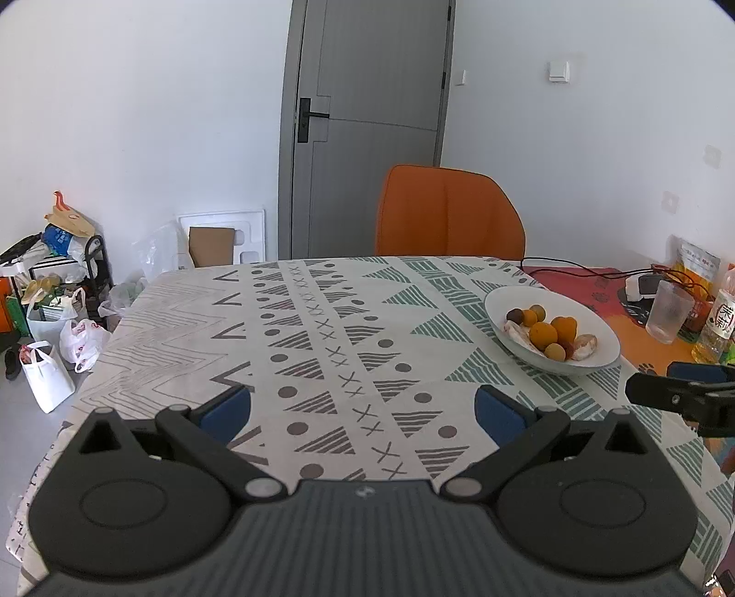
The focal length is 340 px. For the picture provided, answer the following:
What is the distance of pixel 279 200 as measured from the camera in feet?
5.45

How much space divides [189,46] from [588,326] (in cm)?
188.1

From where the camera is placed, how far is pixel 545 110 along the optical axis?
1005mm

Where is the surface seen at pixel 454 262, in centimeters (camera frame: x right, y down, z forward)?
(17.9, -8.7, 66.0)

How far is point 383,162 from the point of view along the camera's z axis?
1.72 metres

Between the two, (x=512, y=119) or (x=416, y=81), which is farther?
(x=416, y=81)

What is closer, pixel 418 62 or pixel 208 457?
pixel 208 457

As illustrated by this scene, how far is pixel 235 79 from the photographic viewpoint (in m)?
1.30

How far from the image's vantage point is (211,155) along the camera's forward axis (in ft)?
4.76

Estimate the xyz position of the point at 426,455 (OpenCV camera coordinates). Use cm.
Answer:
(5.2, 12.4, 26.4)

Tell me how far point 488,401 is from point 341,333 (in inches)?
11.55

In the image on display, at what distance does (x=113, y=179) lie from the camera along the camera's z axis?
1312mm

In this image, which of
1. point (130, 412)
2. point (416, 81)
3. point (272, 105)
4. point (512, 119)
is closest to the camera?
point (130, 412)

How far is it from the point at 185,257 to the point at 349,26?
143.8cm

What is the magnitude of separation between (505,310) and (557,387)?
14.5 centimetres

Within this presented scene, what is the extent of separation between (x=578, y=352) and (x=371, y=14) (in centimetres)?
182.6

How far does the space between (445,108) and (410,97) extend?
0.703 feet

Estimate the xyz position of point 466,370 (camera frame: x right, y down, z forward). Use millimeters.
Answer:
(115, 72, 368)

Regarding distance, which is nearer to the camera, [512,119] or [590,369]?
[590,369]

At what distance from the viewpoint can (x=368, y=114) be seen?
61.84 inches

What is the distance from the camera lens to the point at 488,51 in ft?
3.95

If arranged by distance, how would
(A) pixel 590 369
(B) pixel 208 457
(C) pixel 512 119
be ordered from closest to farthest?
(B) pixel 208 457
(A) pixel 590 369
(C) pixel 512 119

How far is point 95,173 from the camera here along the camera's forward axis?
1.25m
